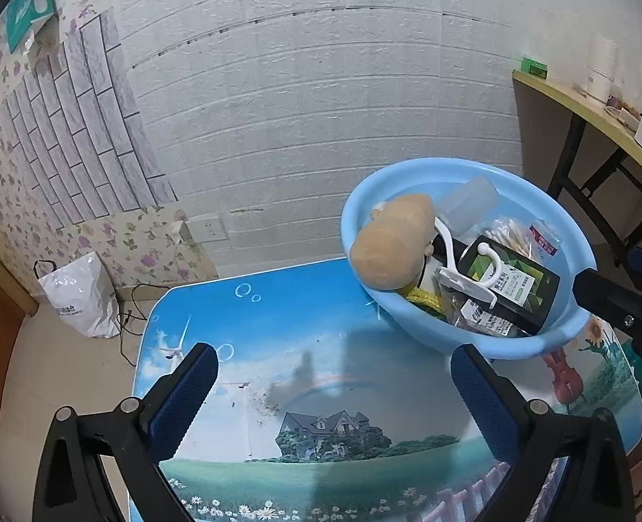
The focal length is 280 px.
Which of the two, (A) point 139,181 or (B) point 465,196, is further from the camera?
(A) point 139,181

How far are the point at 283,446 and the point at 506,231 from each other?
27.6 cm

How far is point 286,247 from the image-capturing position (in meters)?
0.86

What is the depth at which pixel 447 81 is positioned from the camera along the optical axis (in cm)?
47.5

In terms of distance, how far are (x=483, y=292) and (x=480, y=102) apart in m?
0.58

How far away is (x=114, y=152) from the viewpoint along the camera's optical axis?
56.0 centimetres

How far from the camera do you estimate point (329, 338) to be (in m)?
0.27

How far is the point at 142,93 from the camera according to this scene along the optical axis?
46.1cm

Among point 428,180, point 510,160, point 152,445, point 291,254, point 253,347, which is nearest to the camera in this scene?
point 152,445

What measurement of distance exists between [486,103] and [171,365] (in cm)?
78.5

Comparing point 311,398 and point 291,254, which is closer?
point 311,398

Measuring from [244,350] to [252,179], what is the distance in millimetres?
510

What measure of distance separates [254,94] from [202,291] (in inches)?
17.06

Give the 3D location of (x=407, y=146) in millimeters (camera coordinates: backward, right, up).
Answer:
(-607, 206, 278)

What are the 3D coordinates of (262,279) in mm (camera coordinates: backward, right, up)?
(-331, -71, -23)

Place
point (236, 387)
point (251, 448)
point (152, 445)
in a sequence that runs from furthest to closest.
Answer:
point (236, 387), point (251, 448), point (152, 445)

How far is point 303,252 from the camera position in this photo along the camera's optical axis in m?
0.87

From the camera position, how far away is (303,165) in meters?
0.65

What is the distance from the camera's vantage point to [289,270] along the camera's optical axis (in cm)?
33.6

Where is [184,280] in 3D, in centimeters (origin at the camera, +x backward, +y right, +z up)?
(-97.0, -52.2, -7.3)

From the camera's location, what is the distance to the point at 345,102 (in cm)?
53.1

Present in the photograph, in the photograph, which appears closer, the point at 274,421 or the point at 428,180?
the point at 274,421

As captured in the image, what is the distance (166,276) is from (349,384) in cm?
94.7
